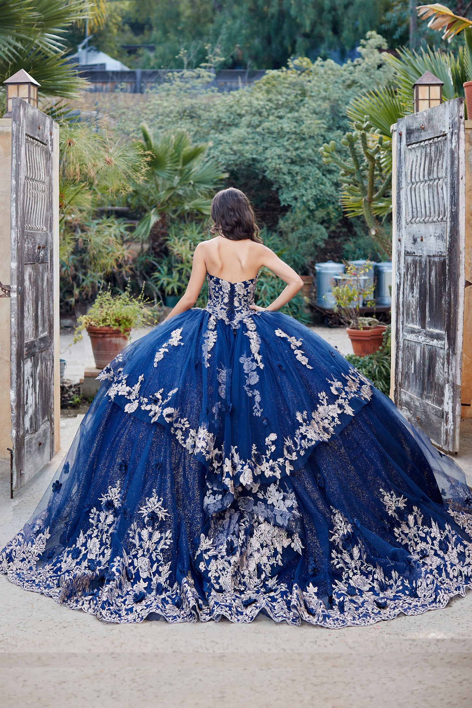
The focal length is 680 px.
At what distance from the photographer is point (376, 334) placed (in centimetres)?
681

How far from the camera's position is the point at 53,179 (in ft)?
15.1

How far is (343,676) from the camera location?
2227mm

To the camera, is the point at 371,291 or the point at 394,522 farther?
the point at 371,291

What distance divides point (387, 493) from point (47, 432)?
8.14 ft

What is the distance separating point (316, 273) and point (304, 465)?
360 inches

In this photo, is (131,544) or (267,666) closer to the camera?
(267,666)

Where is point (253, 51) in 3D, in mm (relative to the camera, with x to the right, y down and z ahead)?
(440, -7558, 17031)

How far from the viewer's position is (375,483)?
2.97 m

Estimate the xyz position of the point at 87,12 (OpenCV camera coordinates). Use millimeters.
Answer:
(-1251, -2880, 5758)

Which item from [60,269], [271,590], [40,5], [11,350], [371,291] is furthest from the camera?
[60,269]

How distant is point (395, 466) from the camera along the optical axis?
3.04 meters

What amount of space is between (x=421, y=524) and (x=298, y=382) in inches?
32.0

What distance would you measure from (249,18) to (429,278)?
14411mm

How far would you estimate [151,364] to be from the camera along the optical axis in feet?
9.91

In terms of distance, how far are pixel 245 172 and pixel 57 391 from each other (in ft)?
26.8

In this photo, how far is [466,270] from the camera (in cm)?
542

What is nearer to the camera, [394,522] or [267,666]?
[267,666]

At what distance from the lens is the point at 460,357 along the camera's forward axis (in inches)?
170

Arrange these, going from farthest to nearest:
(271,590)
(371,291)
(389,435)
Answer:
(371,291) → (389,435) → (271,590)

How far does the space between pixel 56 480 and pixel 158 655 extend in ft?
3.65

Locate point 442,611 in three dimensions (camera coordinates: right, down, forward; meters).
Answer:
(0.77, 0.97, 2.56)

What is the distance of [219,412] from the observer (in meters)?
2.86
